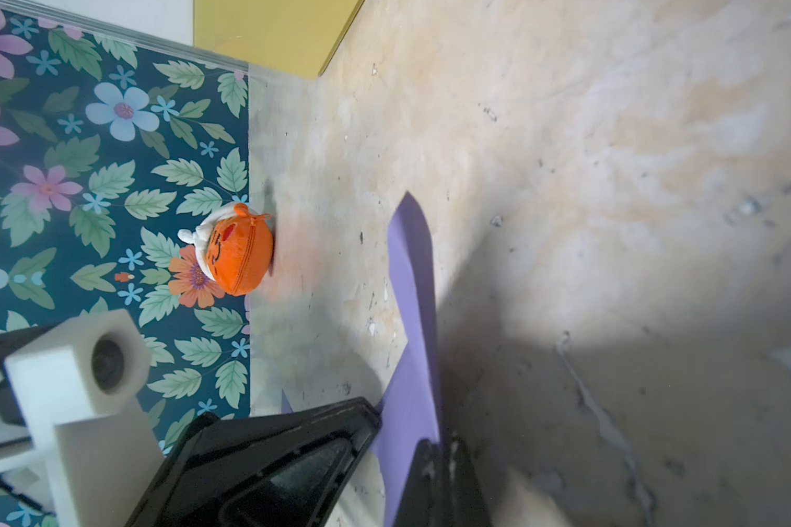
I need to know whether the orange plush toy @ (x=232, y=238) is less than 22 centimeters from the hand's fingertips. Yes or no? no
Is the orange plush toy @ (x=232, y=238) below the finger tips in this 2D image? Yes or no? no
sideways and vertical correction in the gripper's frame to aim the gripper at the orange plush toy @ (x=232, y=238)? 21.3 centimeters left, 6.0 centimeters down
